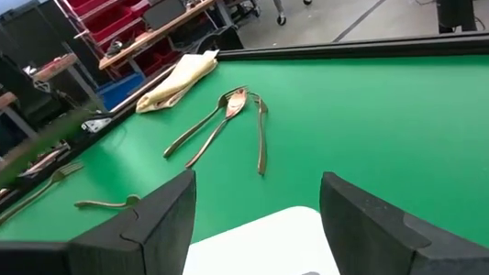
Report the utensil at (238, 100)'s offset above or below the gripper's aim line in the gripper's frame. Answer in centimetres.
6.6 centimetres down
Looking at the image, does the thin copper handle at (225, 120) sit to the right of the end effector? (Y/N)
N
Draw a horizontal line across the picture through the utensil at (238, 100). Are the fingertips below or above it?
below
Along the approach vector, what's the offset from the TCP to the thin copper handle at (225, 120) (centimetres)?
33.7 centimetres
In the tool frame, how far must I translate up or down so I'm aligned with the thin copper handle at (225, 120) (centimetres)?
9.1 centimetres down
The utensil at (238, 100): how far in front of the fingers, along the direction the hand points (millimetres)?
364 millimetres
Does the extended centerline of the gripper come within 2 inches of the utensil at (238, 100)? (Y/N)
N
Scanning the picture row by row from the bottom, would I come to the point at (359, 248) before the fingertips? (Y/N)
Y
